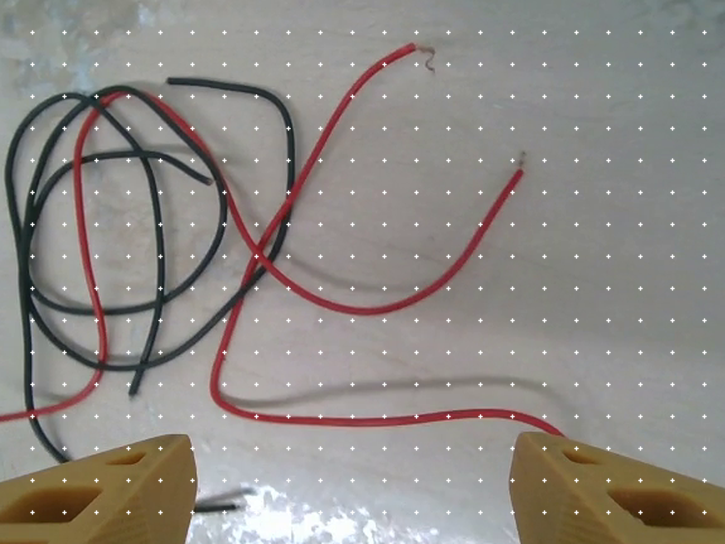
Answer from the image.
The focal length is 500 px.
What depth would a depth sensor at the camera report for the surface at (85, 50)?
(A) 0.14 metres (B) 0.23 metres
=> B
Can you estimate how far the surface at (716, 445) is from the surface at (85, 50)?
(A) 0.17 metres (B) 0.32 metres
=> B
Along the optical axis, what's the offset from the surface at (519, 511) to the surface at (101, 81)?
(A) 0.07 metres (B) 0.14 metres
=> B
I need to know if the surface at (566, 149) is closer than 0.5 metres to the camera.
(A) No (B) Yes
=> B
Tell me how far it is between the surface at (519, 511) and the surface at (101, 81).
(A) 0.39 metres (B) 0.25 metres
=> B
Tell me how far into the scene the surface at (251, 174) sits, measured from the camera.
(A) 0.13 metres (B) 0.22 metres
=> B
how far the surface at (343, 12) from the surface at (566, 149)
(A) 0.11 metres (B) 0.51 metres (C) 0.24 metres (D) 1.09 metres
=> A
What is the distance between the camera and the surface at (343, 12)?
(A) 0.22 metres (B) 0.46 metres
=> A
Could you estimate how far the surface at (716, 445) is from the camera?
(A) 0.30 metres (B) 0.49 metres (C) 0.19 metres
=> C
